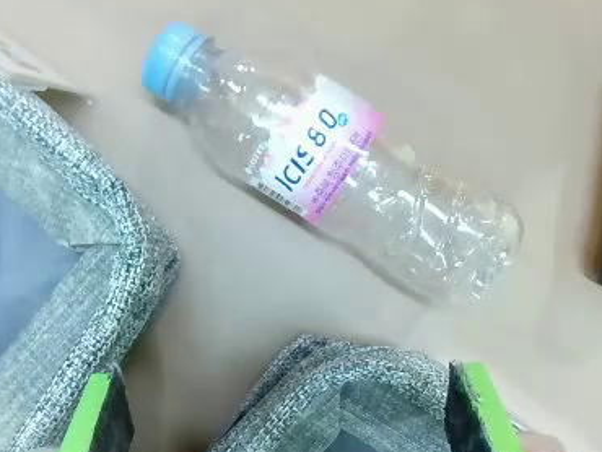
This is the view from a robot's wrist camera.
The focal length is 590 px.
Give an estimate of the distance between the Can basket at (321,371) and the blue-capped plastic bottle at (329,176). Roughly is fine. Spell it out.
nine centimetres

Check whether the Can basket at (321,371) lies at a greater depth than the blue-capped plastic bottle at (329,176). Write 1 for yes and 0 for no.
0

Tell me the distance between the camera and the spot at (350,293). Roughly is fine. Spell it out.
twenty-seven centimetres

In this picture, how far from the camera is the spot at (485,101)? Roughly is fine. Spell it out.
twenty-nine centimetres

